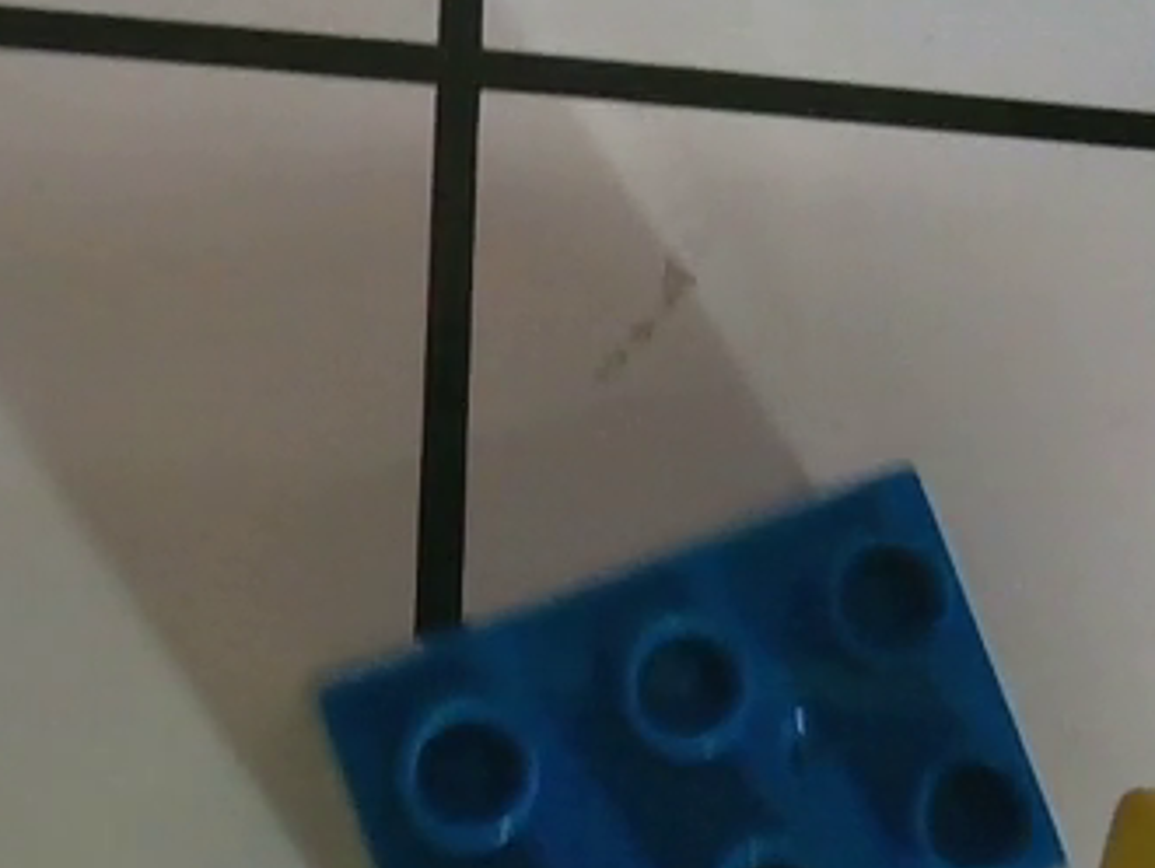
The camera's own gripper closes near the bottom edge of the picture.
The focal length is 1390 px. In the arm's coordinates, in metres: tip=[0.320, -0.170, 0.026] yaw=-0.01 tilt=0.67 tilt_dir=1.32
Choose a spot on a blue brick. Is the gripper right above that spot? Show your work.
Blue brick: pixel (694, 785)
Where the gripper would land: (486, 858)
Gap right in the picture ≈ 0.014 m
Gap up in the picture ≈ 0.005 m
Picture right, in the arm's axes = (cos(yaw), sin(yaw)) = (cos(-0.01), sin(-0.01)) = (1.000, -0.010)
Picture up, in the arm's axes = (-sin(yaw), cos(yaw)) = (0.010, 1.000)
Move = gap right × picture right + gap up × picture up = 0.014 × (1.000, -0.010) + 0.005 × (0.010, 1.000) = (0.014, 0.005) m
Target = tip + move = (0.320, -0.170) + (0.014, 0.005) = (0.334, -0.165) m
Length of the move = √(0.014² + 0.005²) = 0.015 m
Lined up (within 0.02 m)? 0.015 < 0.02, so yes
